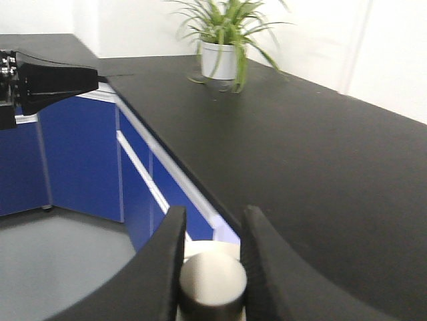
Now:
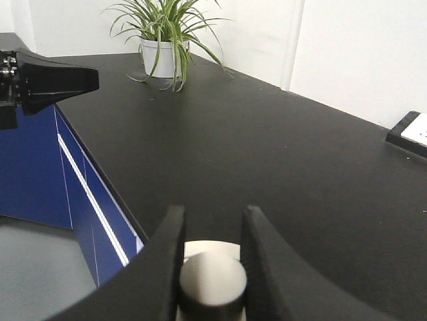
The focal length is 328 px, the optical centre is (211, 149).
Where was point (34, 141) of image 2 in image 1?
[95, 136]
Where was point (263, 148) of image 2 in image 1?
[335, 150]
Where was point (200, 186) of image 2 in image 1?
[282, 184]
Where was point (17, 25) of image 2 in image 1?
[78, 27]
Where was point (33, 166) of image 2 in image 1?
[92, 160]
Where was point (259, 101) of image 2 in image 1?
[320, 104]
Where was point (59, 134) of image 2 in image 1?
[119, 131]
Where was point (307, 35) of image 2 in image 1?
[371, 40]
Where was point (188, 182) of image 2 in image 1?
[269, 180]
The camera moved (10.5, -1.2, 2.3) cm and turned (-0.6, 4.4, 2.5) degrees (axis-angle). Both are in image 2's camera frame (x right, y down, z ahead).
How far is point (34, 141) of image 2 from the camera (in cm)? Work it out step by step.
Match in image 1: (95, 136)
Lens distortion: small
Without the rotation = (95, 136) rotated by (0.6, -4.4, -2.5) degrees = (65, 138)
Parallax in x = 65 - 34 = 31 px
Pixels from centre = 65 - 211 = -146 px
Depth = (focal length * move right - pixels from centre * move ahead) / parallax = (328 * 10.5 - (-146) * 2.3) / 31 = (3444 - (-335.8)) / 31 = 3779.8 / 31 = 121.9 cm
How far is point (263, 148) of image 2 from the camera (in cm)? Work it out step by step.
Match in image 1: (335, 150)
Lens distortion: small
Without the rotation = (335, 150) rotated by (0.6, -4.4, -2.5) degrees = (307, 142)
Parallax in x = 307 - 263 = 44 px
Pixels from centre = 307 - 211 = 96 px
Depth = (focal length * move right - pixels from centre * move ahead) / parallax = (328 * 10.5 - 96 * 2.3) / 44 = (3444 - 220.8) / 44 = 3223.2 / 44 = 73.3 cm
